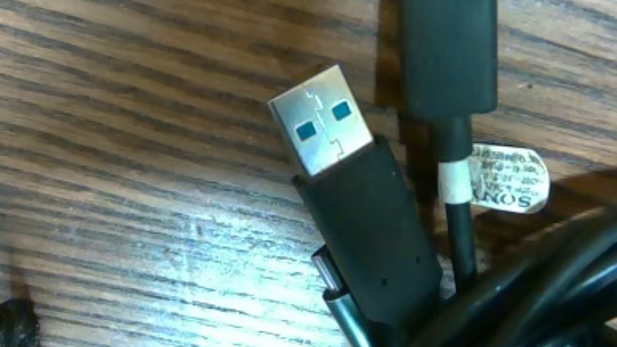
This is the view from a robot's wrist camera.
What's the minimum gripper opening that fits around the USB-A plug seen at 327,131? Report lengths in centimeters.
1.1

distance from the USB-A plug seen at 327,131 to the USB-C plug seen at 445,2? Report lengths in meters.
0.024

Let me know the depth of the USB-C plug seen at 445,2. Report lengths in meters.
0.069

